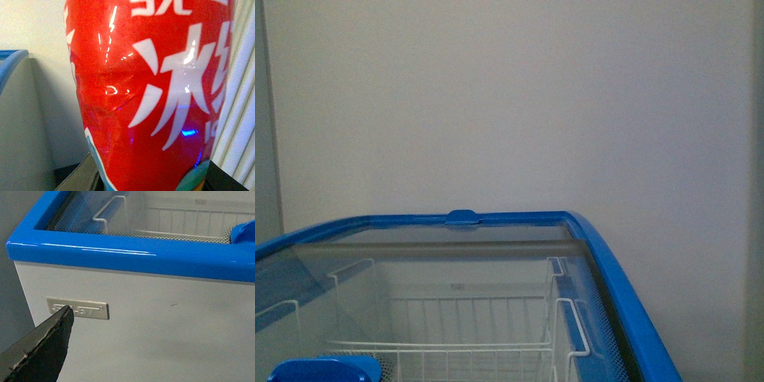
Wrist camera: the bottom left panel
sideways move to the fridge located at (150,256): Left by 0.3 centimeters.
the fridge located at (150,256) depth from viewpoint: 21.4 centimeters.
